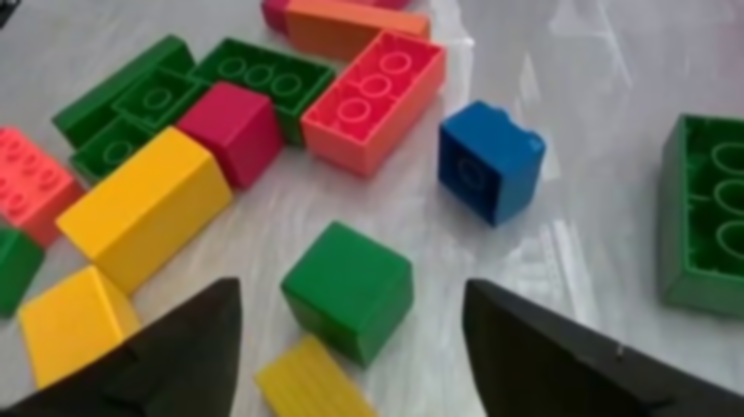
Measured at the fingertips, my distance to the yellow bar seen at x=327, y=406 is 6.2 cm.
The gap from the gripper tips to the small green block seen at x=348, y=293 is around 5.1 cm.
